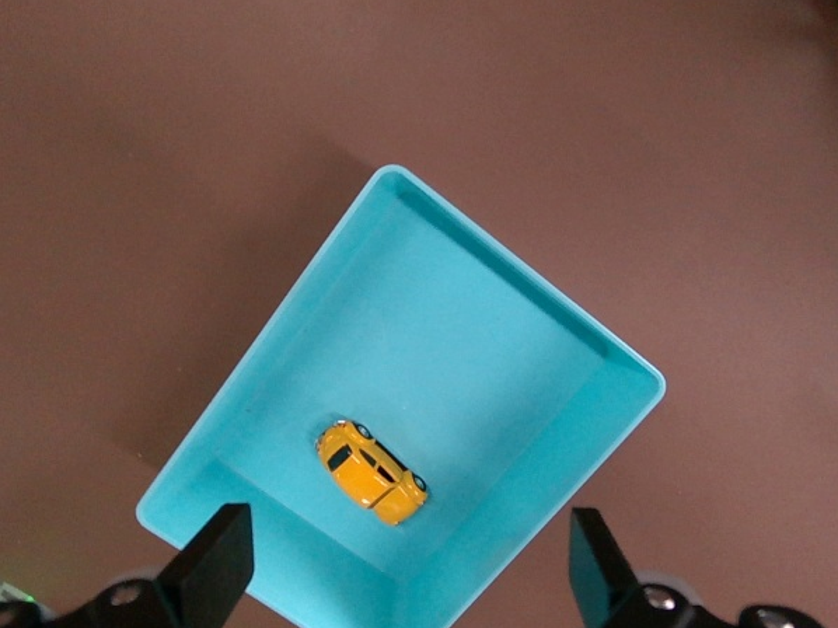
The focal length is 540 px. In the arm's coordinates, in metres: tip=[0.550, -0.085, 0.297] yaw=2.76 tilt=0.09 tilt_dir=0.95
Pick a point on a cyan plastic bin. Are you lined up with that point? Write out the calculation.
Cyan plastic bin: at (415, 330)
Spot straight below the gripper: (442, 320)
Offset right in the picture: about -0.024 m
Offset up in the picture: about -0.008 m
Picture right, in the arm's axes = (cos(yaw), sin(yaw)) = (cos(2.76), sin(2.76)) = (-0.928, 0.372)
Picture up, in the arm's axes = (-sin(yaw), cos(yaw)) = (-0.372, -0.928)
Move = offset right * picture right + offset up * picture up = -0.024 * (-0.928, 0.372) + (-0.008) * (-0.372, -0.928) = (0.025, -0.002) m
Target = tip + move = (0.550, -0.085) + (0.025, -0.002) = (0.575, -0.087) m
Distance to move = sqrt(0.025^2 + (-0.002)^2) = 0.025 m
Lined up (within 0.02 m)? 0.025 >= 0.02, so no
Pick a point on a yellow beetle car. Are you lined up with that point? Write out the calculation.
Yellow beetle car: at (362, 467)
Spot straight below the gripper: (442, 320)
Offset right in the picture: about -0.069 m
Offset up in the picture: about -0.121 m
Picture right, in the arm's axes = (cos(yaw), sin(yaw)) = (cos(2.76), sin(2.76)) = (-0.928, 0.372)
Picture up, in the arm's axes = (-sin(yaw), cos(yaw)) = (-0.372, -0.928)
Move = offset right * picture right + offset up * picture up = -0.069 * (-0.928, 0.372) + (-0.121) * (-0.372, -0.928) = (0.109, 0.087) m
Target = tip + move = (0.550, -0.085) + (0.109, 0.087) = (0.659, 0.002) m
Distance to move = sqrt(0.109^2 + 0.087^2) = 0.139 m
Lined up (within 0.02 m)? 0.139 >= 0.02, so no
